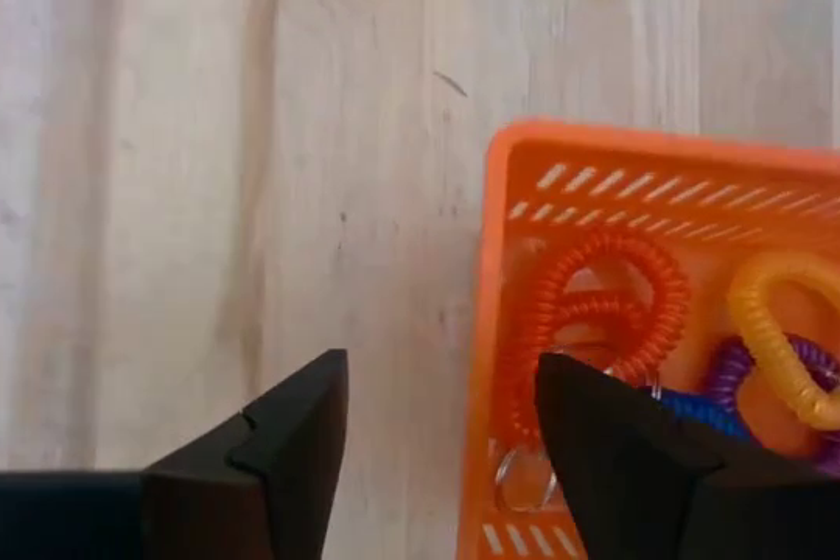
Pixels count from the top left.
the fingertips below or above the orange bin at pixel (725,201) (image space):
below
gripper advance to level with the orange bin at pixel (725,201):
3 centimetres
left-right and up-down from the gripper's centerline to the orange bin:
right 7 centimetres / up 3 centimetres
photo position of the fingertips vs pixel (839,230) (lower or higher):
lower
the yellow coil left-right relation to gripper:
right
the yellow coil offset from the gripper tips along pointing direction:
2 centimetres
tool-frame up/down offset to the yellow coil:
down 3 centimetres
